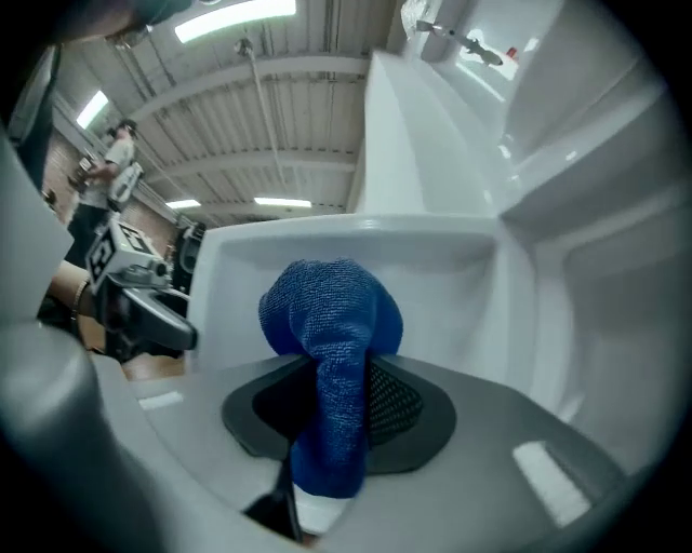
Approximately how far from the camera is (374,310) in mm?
94

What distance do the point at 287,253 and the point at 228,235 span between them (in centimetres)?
6.5

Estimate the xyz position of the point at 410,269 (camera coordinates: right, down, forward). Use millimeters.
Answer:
(58, -1, 136)

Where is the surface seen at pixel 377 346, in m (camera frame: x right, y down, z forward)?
(0.022, 0.047, 0.096)

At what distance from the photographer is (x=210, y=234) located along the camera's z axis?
5.68 inches

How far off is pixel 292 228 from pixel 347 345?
101 millimetres

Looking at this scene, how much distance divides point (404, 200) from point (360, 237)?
0.319 m

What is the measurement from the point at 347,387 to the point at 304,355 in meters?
0.031

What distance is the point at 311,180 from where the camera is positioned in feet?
10.526

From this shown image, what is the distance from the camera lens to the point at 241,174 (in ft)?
9.392

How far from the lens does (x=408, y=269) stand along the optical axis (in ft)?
0.447

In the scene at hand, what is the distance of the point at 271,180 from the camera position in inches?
123.31

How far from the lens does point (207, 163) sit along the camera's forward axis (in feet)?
7.749

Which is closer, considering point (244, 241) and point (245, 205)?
point (244, 241)

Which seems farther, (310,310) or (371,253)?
(371,253)

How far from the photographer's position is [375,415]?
7.6 centimetres

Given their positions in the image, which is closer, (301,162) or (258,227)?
(258,227)

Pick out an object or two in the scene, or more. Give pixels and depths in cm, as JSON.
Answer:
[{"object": "cloth", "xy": [331, 325], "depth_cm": 8.6}]
